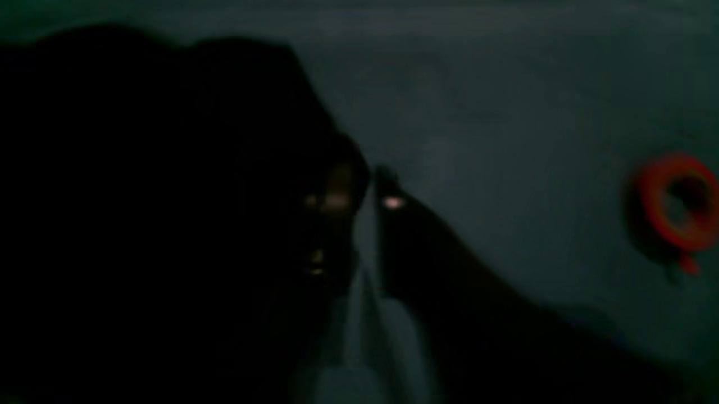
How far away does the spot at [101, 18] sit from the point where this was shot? 166mm
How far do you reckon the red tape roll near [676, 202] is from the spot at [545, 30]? 123mm
